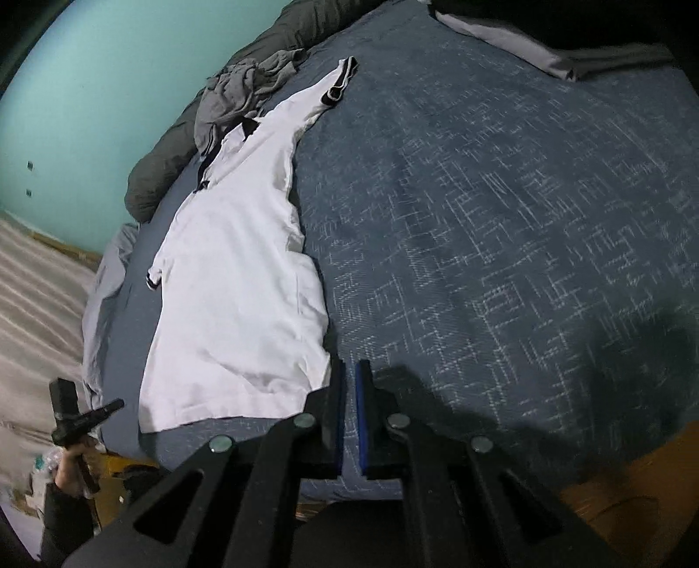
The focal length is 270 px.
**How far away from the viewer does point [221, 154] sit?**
0.574 m

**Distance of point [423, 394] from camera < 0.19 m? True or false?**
true

